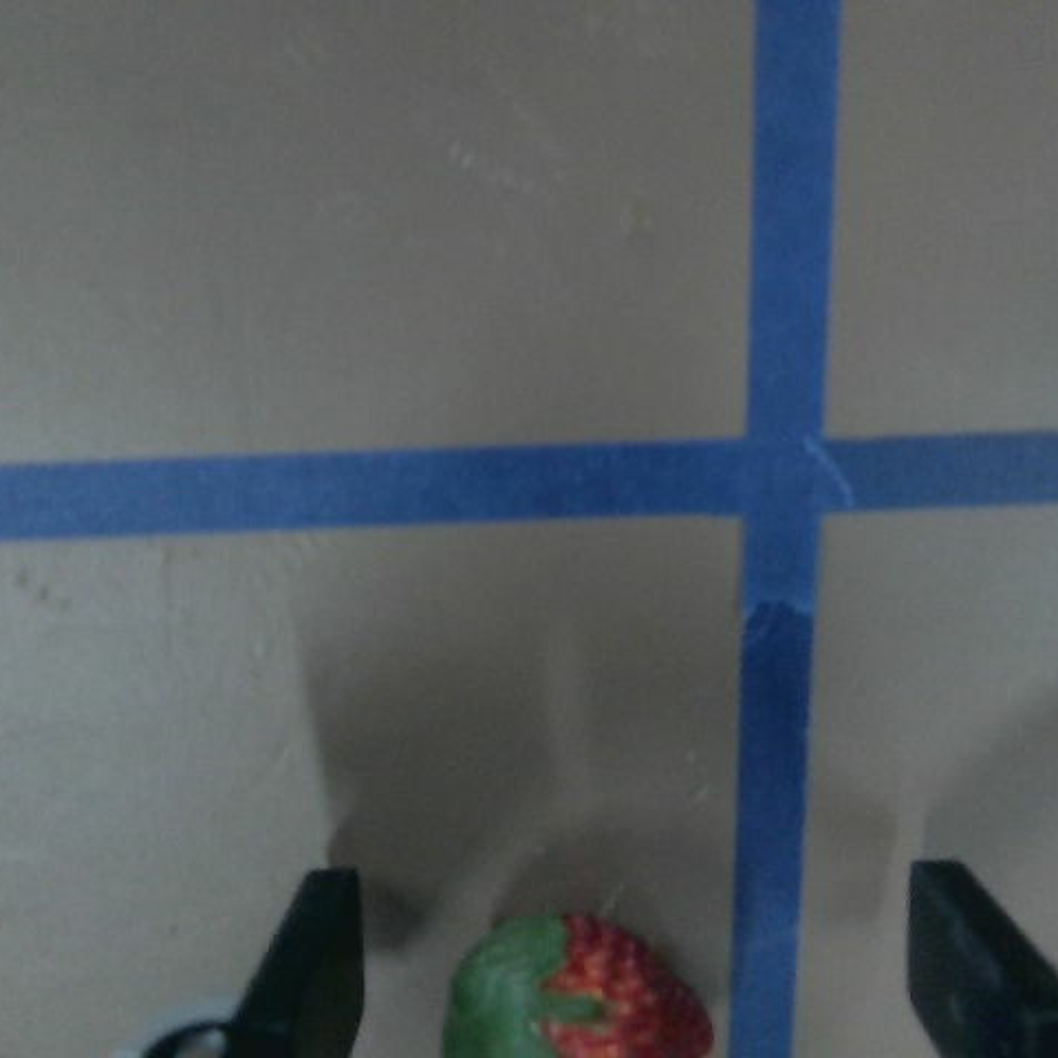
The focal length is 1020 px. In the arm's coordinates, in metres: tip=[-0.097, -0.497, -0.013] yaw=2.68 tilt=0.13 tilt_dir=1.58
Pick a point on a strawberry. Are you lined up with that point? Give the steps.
Strawberry: at (556, 986)
Spot straight below the gripper: (629, 901)
Error right in the picture ~ -0.013 m
Error up in the picture ~ 0.006 m (as if seen from straight overhead; perspective puts the point's pixel below the landing spot)
Picture right, in the arm's axes = (cos(yaw), sin(yaw)) = (cos(2.68), sin(2.68)) = (-0.895, 0.445)
Picture up, in the arm's axes = (-sin(yaw), cos(yaw)) = (-0.445, -0.895)
Move = error right * picture right + error up * picture up = -0.013 * (-0.895, 0.445) + 0.006 * (-0.445, -0.895) = (0.009, -0.011) m
Goal = tip + move = (-0.097, -0.497) + (0.009, -0.011) = (-0.088, -0.508) m
Length of the move = sqrt(0.009**2 + (-0.011)**2) = 0.014 m
Lined up (within 0.02 m)? 0.014 < 0.02, so yes
